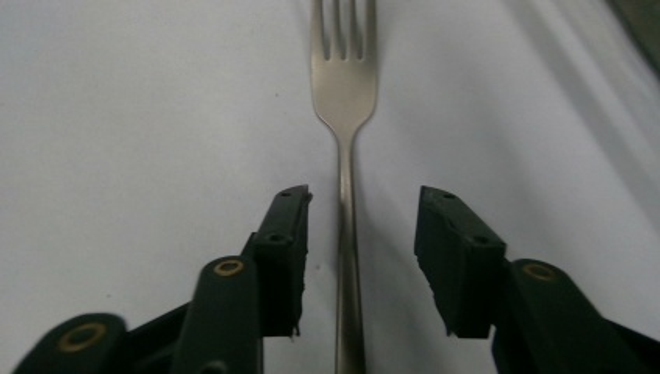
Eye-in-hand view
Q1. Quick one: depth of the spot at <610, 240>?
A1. 0.124m, roughly.

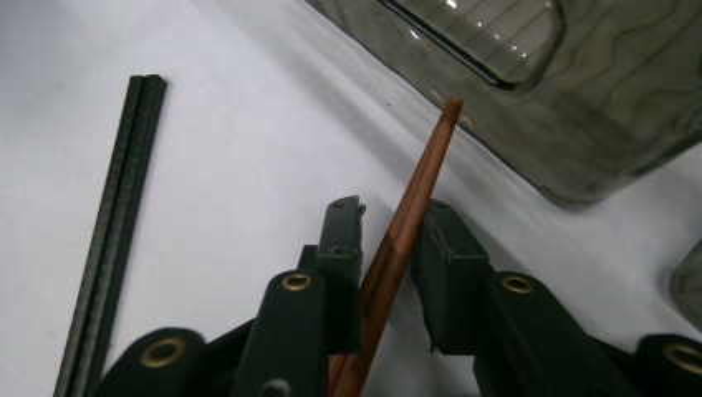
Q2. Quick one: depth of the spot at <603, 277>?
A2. 0.103m, roughly.

